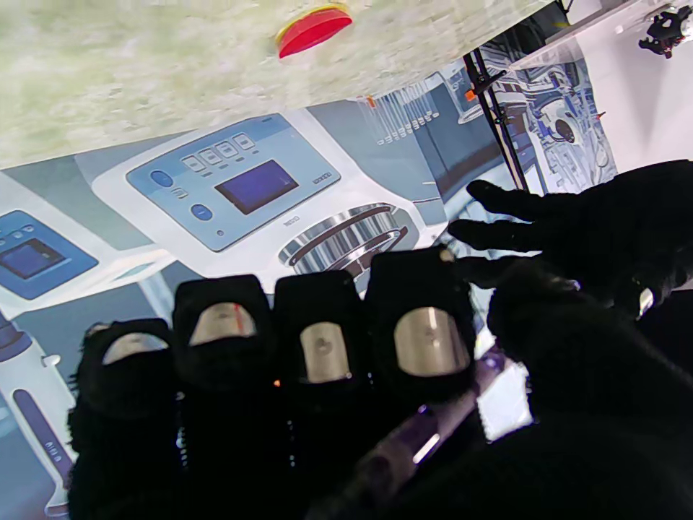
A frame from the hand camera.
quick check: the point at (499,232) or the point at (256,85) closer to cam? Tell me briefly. The point at (499,232), by the look of it.
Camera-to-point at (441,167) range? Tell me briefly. 42.3 inches or so.
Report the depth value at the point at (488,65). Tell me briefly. About 56.9 inches from the camera.
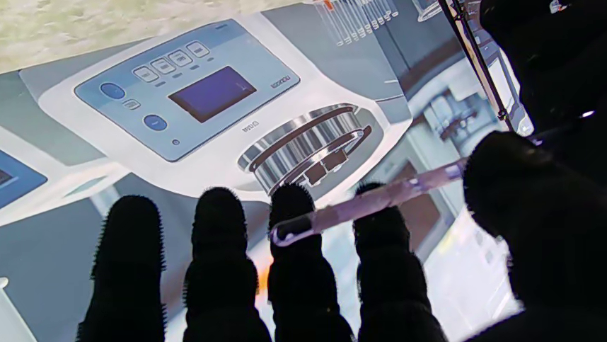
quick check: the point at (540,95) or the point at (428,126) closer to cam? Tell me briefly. The point at (540,95), by the look of it.
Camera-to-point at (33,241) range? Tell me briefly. 17.7 inches or so.
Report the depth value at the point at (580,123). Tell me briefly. About 5.2 inches from the camera.
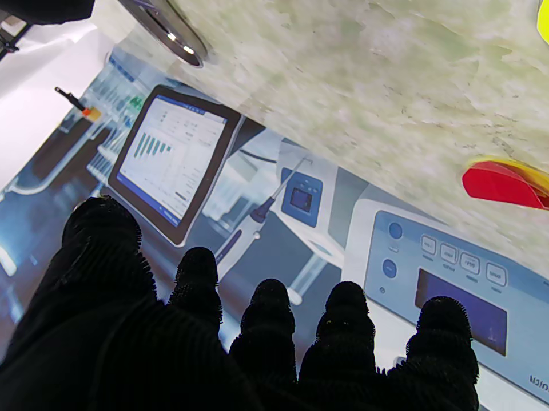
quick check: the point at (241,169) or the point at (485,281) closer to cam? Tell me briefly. The point at (485,281), by the look of it.
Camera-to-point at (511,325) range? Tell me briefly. 19.2 inches or so.
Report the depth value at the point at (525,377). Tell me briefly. About 18.2 inches from the camera.
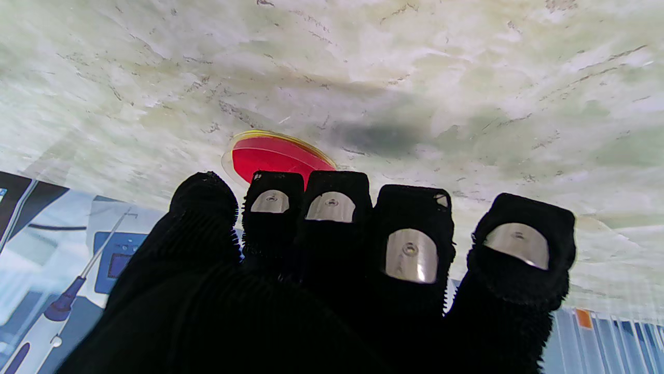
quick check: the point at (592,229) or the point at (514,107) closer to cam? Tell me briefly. The point at (514,107), by the look of it.
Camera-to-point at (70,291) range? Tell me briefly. 17.0 inches or so.
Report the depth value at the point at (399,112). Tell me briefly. About 5.6 inches from the camera.
